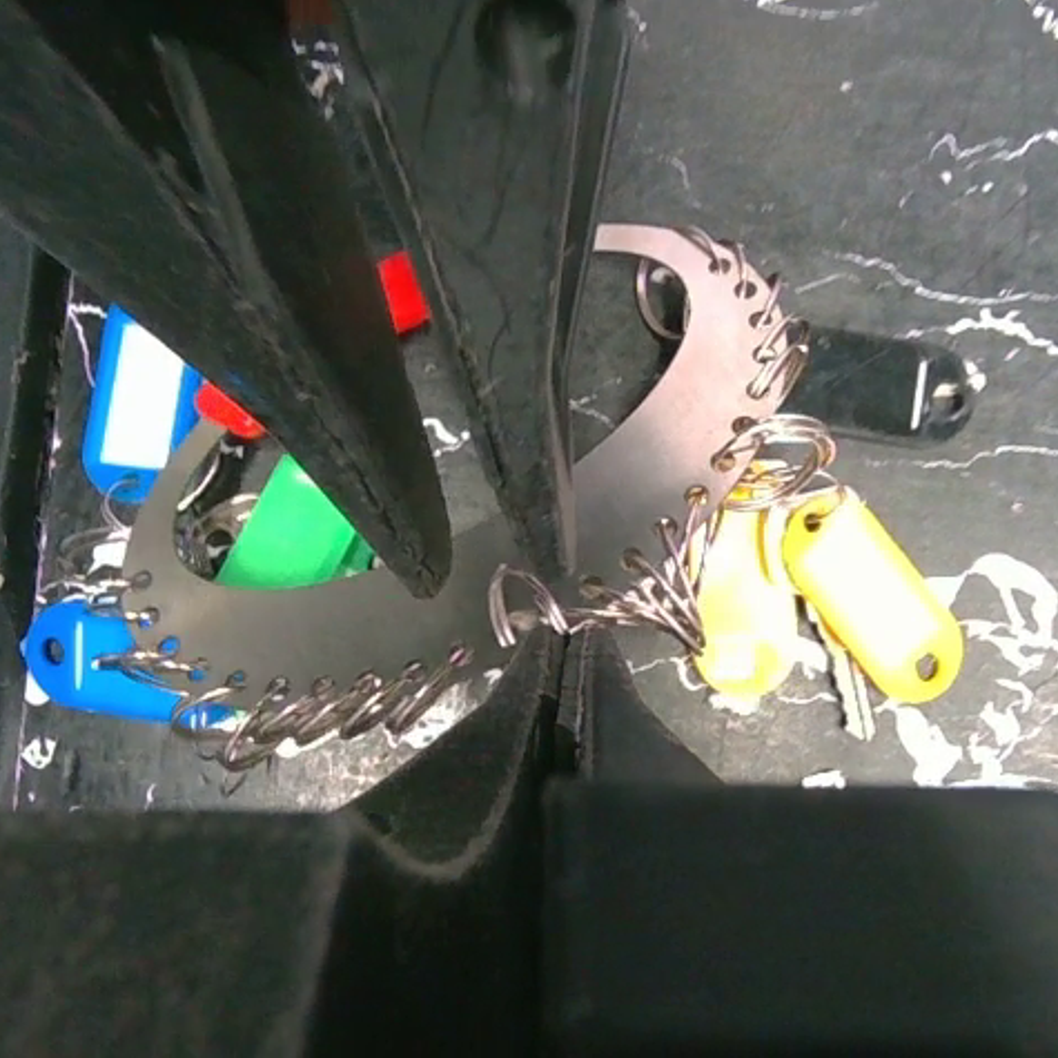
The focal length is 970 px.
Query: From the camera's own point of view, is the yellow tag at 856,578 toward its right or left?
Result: Right
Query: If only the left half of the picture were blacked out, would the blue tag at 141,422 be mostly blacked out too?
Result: Yes
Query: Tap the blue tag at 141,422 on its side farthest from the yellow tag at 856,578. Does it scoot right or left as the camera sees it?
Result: Right
